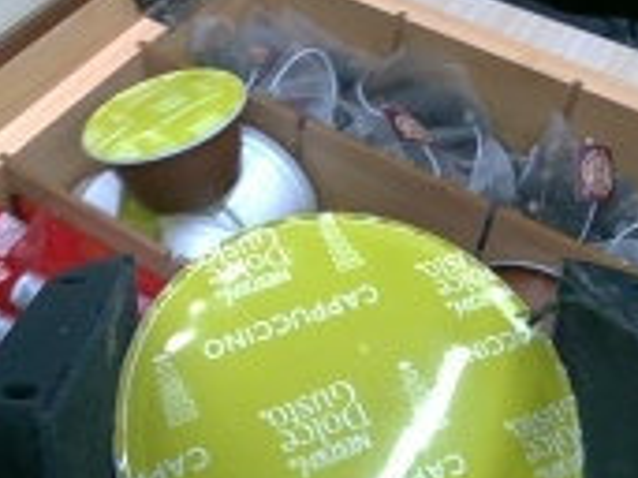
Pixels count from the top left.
Tell me: point <139, 229> or point <154, 453>, which is nearer the camera?
point <154, 453>
Given 200 mm, is the green Dolce Gusto cappuccino capsule located at <348, 446> nearer the camera than that? Reply YES or NO.
YES
Say which is more distant from the camera: point <617, 393> or point <289, 95>.
point <289, 95>
